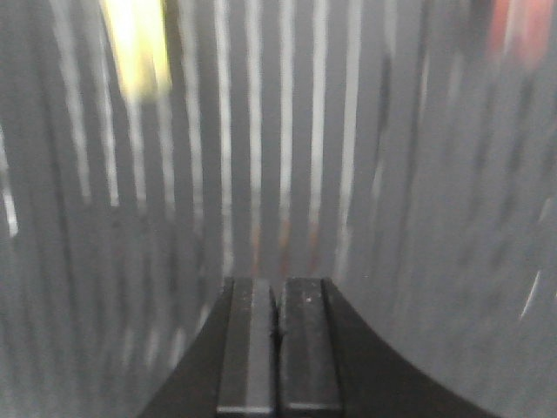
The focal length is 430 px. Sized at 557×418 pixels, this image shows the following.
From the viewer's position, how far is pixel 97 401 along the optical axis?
289mm

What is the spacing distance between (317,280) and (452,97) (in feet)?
0.495

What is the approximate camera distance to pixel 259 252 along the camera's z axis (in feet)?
0.810

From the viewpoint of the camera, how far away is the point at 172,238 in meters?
0.252

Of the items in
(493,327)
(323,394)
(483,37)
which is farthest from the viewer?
(493,327)

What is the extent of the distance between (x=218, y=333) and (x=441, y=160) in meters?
0.180

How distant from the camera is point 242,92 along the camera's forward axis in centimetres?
22.8

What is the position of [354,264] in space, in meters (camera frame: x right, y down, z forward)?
(0.044, 0.039, 0.245)

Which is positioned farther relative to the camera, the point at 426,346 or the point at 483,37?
the point at 426,346

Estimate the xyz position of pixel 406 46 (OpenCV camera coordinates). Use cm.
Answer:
(6.4, -7.4, 21.6)

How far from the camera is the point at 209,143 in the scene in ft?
0.772

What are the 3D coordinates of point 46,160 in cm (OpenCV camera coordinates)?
(-13.1, -2.0, 24.8)

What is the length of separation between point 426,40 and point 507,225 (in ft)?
0.349

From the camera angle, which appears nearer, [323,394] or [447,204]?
[323,394]

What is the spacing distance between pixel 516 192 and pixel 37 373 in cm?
31.6

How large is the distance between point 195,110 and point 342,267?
0.120 meters

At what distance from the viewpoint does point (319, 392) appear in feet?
0.234

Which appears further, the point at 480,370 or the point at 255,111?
the point at 480,370

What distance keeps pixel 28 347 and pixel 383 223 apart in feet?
0.798

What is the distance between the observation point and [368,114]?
225mm

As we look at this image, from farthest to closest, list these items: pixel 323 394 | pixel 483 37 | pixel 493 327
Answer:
1. pixel 493 327
2. pixel 483 37
3. pixel 323 394

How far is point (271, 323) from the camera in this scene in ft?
0.296

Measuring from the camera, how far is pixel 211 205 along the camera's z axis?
243 millimetres
